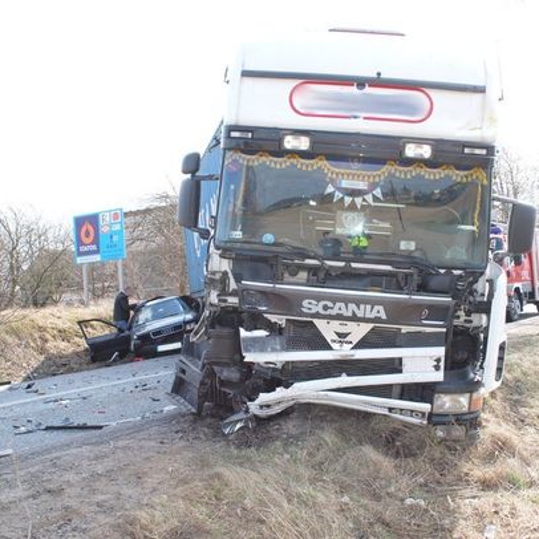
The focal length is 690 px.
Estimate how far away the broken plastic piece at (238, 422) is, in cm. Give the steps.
Opposite edges: (221, 428), (255, 418)
True size: about 33.6 cm
Size in pixels = sqrt((255 - 221)^2 + (428 - 418)^2) = 35 px
Distance = focal length * true size / size in pixels = 690 * 33.6 / 35 = 662.4 cm
